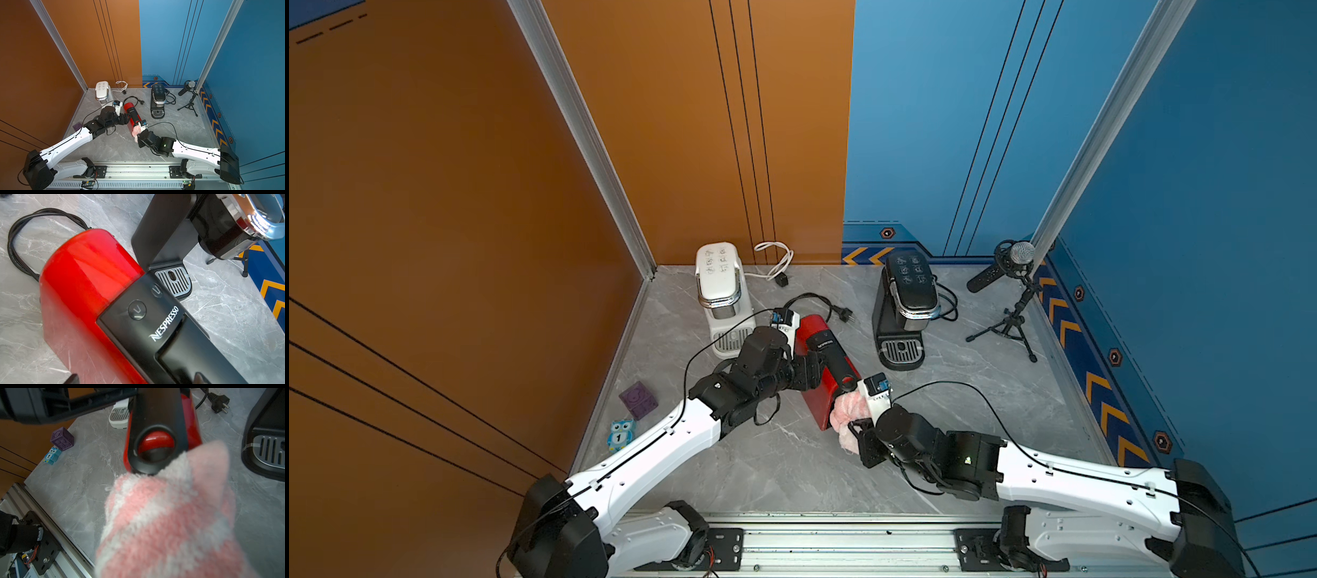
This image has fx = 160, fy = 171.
For the fingertips to be even with the machine seen at [88, 272], the arm must advance 0.048 metres.
To aim the arm at the machine seen at [88, 272], jog it 0.036 metres left and 0.049 metres up.
